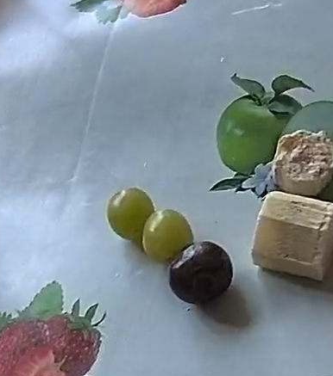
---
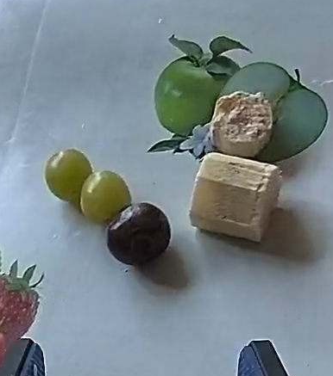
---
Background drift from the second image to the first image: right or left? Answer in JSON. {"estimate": "right"}
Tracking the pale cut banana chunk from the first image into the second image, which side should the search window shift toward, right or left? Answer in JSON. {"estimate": "left"}
